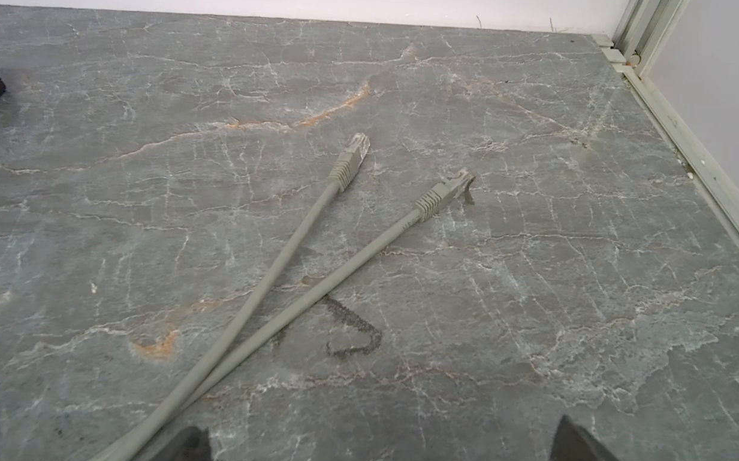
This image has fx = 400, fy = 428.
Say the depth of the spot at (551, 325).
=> 0.194 m
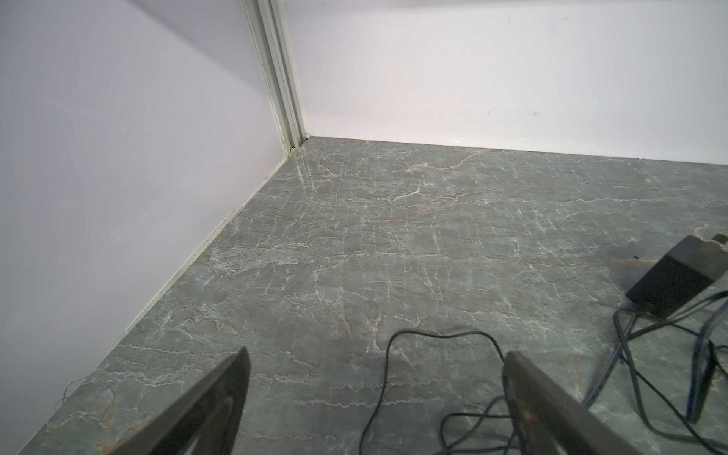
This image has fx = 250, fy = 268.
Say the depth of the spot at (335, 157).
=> 0.405 m
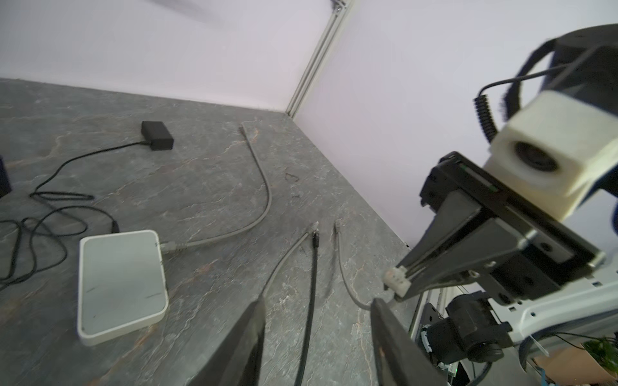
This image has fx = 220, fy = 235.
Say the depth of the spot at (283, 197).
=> 0.502 m
